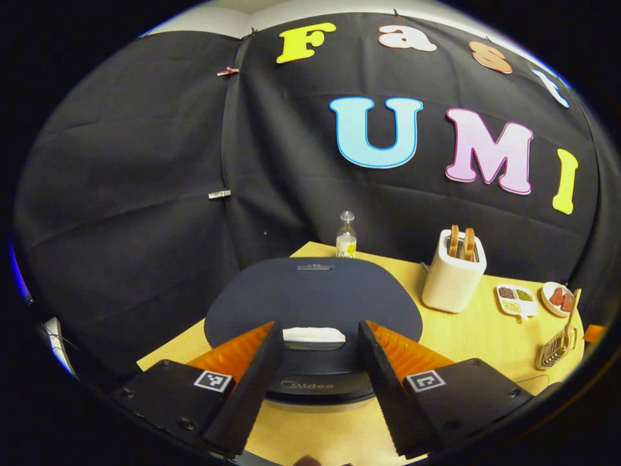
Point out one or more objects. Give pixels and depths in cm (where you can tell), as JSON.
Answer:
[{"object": "small clear bottle", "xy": [346, 236]}, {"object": "rice cooker", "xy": [311, 310], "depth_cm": 18.8}, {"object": "white toaster", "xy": [453, 279], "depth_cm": 37.6}, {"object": "wire chopstick holder", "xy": [555, 346]}]

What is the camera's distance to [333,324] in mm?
168

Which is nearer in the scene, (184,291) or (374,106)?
(374,106)

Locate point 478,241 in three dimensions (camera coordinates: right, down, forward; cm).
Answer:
(46.4, 2.4, 43.6)

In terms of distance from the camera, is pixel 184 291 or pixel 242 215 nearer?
pixel 184 291

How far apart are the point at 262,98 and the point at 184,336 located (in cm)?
97.4

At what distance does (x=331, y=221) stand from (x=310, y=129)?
418 mm

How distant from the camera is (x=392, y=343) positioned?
0.11 m

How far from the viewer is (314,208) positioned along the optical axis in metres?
0.79

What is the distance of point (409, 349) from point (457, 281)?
0.39 meters

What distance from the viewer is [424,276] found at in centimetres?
57.8

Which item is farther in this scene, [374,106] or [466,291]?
[374,106]

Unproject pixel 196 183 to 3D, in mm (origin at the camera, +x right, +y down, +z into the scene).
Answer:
(-478, -237, 756)

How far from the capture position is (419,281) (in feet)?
1.81

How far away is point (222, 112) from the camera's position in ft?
2.51

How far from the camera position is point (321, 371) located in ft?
0.39

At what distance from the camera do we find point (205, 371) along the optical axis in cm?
6.6

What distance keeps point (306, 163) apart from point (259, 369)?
2.493 feet
